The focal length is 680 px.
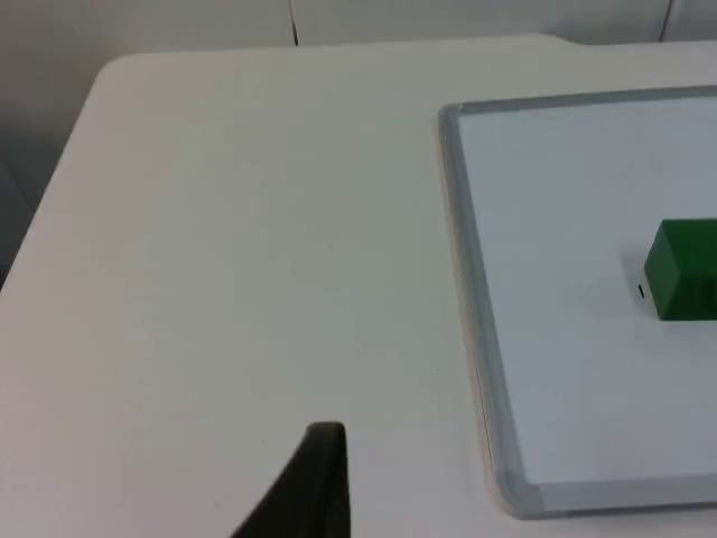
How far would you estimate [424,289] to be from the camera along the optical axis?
0.505 metres

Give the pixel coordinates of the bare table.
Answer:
(225,248)

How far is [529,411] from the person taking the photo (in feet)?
1.418

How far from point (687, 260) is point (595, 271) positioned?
0.076m

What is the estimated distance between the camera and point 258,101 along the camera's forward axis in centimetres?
67.5

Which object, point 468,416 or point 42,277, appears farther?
point 42,277

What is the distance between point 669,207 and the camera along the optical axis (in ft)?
1.780

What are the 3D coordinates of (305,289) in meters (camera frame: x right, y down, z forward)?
(-0.043, 0.006, 0.511)

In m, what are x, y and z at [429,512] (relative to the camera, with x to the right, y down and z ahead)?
(0.038, 0.132, 0.395)

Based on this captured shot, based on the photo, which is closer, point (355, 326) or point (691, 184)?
point (355, 326)

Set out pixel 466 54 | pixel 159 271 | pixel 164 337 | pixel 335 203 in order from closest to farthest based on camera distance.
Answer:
pixel 164 337 < pixel 159 271 < pixel 335 203 < pixel 466 54

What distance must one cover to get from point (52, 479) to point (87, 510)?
3.4cm

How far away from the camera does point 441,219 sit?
55.2 cm

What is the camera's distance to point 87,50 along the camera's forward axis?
0.741 meters

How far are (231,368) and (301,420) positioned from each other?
0.066m

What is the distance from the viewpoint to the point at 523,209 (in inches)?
21.74

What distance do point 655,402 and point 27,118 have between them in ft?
2.386

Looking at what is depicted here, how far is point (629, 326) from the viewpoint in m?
0.470
